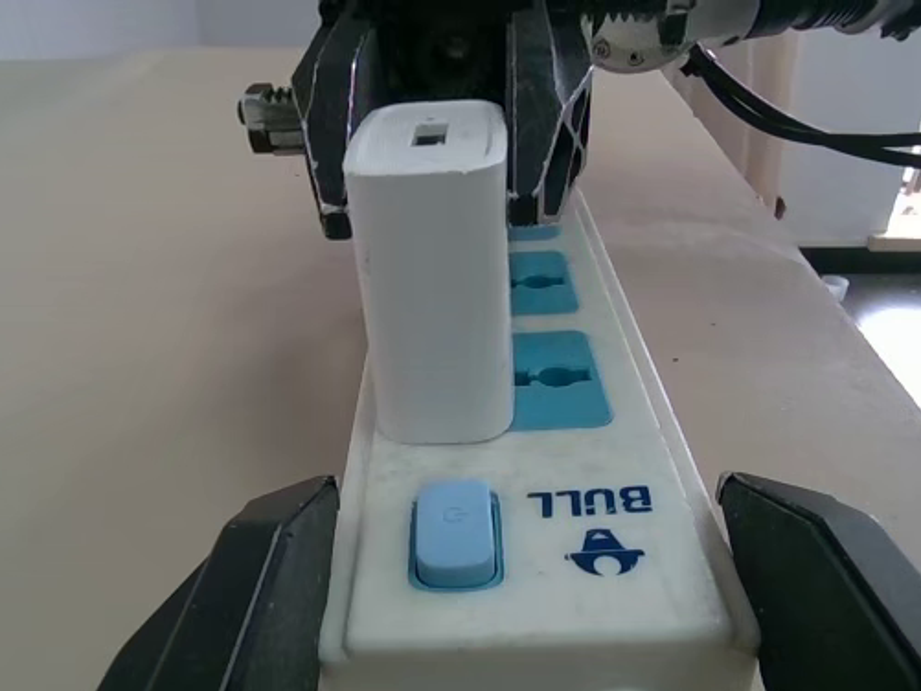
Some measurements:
* **the white charger seen at [431, 278] aperture needed (m):** 0.021
* **the white charger seen at [431, 278] observed depth (m):** 0.100
* **the white charger seen at [431, 278] longest dimension (m):** 0.055
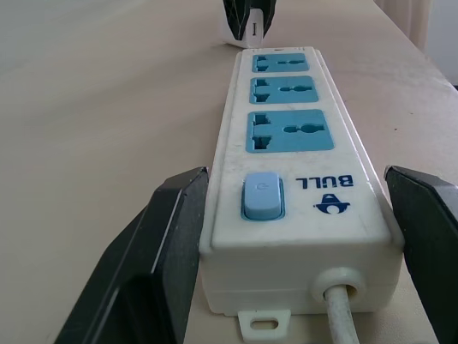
* **the blue switch seen at [264, 196] aperture needed (m):** 0.013
* **the blue switch seen at [264, 196] observed depth (m):** 0.098
